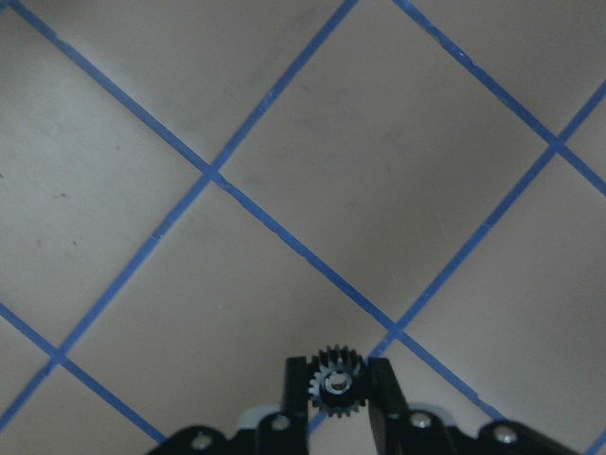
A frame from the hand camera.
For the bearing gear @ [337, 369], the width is 0.7 inches.
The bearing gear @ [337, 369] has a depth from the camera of 5.8 inches.
